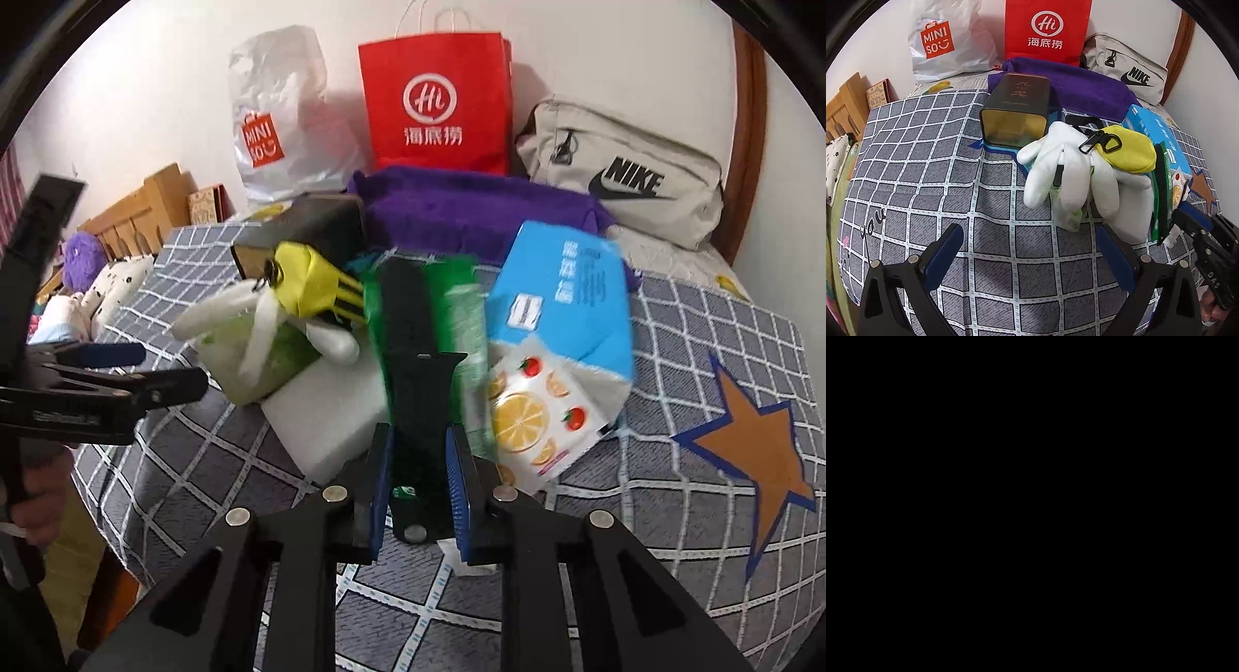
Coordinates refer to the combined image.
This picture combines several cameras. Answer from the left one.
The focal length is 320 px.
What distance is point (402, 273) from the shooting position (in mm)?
148

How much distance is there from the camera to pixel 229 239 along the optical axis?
1.263ft

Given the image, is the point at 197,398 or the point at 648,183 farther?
the point at 648,183

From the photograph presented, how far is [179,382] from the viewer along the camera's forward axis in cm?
12.6

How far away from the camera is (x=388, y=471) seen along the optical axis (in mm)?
95

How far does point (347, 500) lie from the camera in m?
0.08

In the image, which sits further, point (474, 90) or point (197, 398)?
point (474, 90)

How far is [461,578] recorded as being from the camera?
0.394ft

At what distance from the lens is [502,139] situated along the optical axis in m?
0.40

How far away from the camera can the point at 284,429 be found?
15.1 centimetres

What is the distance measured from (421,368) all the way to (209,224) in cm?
50.4

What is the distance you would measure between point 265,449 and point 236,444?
0.080 ft

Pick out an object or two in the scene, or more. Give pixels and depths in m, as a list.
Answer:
- white foam block (330, 413): 0.153 m
- black strap (413, 340): 0.135 m
- fruit-printed sachet (537, 419): 0.136 m
- green packet (458, 321): 0.151 m

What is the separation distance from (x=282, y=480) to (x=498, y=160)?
0.50 metres

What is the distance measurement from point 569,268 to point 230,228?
462mm

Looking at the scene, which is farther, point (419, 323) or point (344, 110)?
point (344, 110)

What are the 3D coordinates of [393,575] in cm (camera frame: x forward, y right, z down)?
(12.4, -1.2, 10.6)

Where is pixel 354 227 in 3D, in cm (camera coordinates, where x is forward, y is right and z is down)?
(30.4, -6.6, -12.8)
